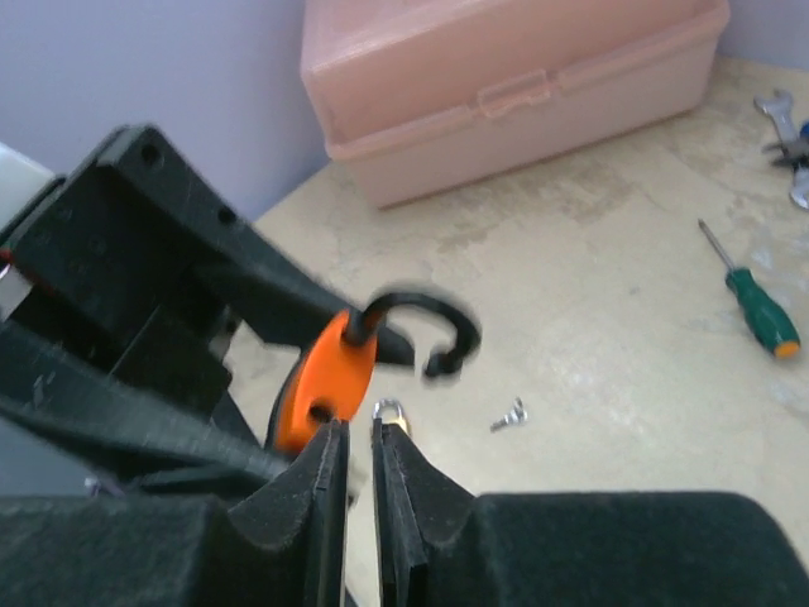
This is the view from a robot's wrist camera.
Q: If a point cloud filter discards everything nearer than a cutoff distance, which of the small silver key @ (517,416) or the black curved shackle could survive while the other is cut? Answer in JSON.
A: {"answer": "the small silver key"}
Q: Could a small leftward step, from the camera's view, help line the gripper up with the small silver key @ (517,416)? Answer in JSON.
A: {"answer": "no"}
